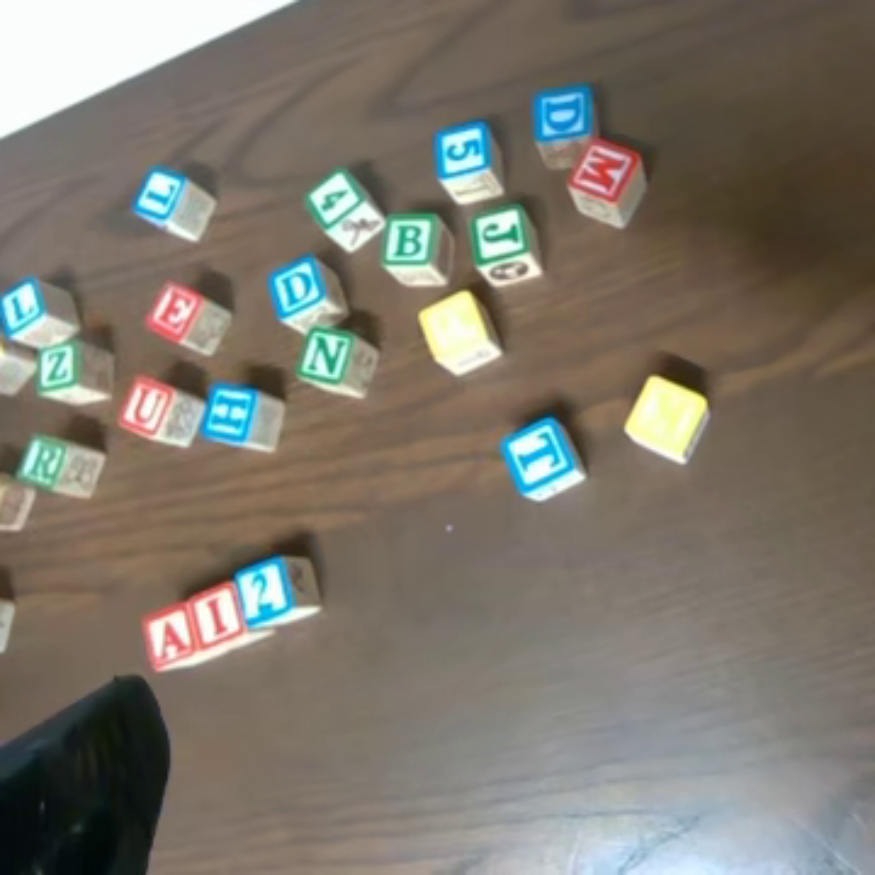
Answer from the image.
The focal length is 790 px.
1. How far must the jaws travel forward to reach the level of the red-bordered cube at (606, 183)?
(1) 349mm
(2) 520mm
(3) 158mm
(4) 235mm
(1) 349mm
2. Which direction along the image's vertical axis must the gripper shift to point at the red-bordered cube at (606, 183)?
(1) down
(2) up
(2) up
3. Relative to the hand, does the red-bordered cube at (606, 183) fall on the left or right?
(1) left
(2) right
(2) right
